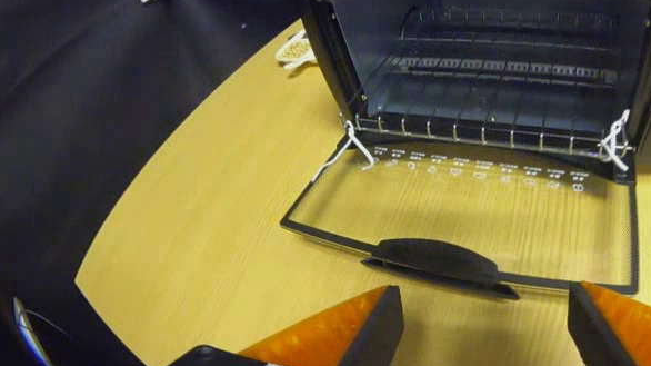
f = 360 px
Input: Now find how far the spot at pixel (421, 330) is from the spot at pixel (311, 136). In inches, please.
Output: roughly 10.4 inches
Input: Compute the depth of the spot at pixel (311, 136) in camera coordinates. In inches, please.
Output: roughly 16.2 inches
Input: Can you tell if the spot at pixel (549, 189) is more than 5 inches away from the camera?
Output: yes
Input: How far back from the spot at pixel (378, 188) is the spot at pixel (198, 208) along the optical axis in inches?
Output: roughly 3.7 inches
